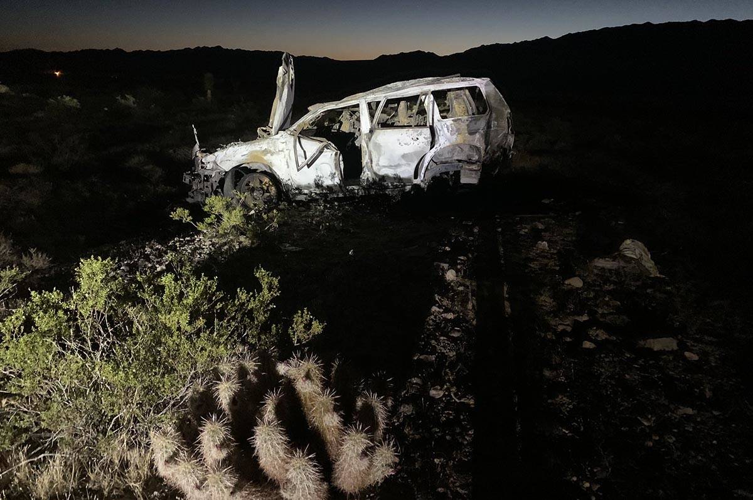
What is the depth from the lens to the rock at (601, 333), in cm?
319.5
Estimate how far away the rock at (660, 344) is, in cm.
298.8
